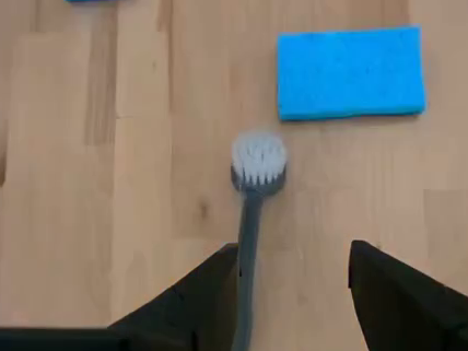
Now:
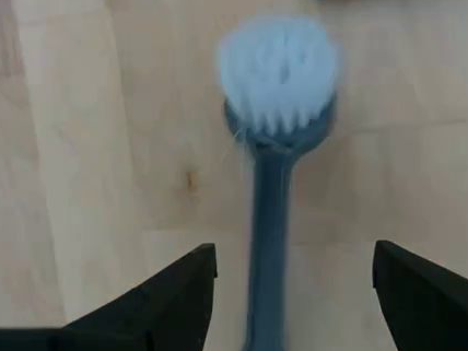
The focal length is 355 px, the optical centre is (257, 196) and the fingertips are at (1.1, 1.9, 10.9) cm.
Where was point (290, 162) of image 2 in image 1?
[262, 201]
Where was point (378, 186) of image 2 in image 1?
[308, 219]
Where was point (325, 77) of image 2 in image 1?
[281, 160]
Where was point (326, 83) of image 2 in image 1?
[281, 163]
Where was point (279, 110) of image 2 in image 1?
[258, 174]
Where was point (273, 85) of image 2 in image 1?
[256, 161]
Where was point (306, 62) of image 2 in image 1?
[272, 153]
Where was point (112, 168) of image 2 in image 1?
[158, 201]
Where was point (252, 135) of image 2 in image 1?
[245, 184]
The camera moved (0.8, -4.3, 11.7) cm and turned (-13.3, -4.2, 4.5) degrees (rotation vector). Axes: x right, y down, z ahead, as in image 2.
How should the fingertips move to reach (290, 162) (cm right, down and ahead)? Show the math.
In image 1: (262, 201)
Lens distortion: small
Without the rotation = (262, 201) rotated by (13.3, 4.2, -4.5) degrees = (286, 116)
Shift in y = 116 - 162 = -46 px
Pixels from centre = 116 - 196 = -80 px
Depth = (focal length · move down - pixels from centre · move ahead) / shift = (355 · (-4.3) - (-80) · 11.7) / (-46) = (-1526.5 - (-936)) / (-46) = -590.5 / (-46) = 12.8 cm
Right of the camera = (x - centre x) · depth / focal length = (290 - 257) · 12.8 / 355 = 1.2 cm
Down from the camera = (y - centre y) · depth / focal length = (162 - 196) · 12.8 / 355 = -1.2 cm
From the fingertips = (right, down, depth) - fingertips = (1.2, -1.2, 12.8) - (1.1, 1.9, 10.9) = (0.1, -3.1, 1.9) cm
Between the fingers? no
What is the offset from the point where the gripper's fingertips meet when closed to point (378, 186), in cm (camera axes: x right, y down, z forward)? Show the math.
In image 1: (308, 219)
Lens distortion: small
Without the rotation = (308, 219) rotated by (13.3, 4.2, -4.5) degrees = (334, 131)
Shift in y = 131 - 186 = -55 px
Pixels from centre = 131 - 196 = -65 px
Depth = (focal length · move down - pixels from centre · move ahead) / shift = (355 · (-4.3) - (-65) · 11.7) / (-55) = (-1526.5 - (-760.5)) / (-55) = -766 / (-55) = 13.9 cm
Right of the camera = (x - centre x) · depth / focal length = (378 - 257) · 13.9 / 355 = 4.7 cm
Down from the camera = (y - centre y) · depth / focal length = (186 - 196) · 13.9 / 355 = -0.4 cm
From the fingertips = (right, down, depth) - fingertips = (4.7, -0.4, 13.9) - (1.1, 1.9, 10.9) = (3.6, -2.3, 3.0) cm
Between the fingers? no
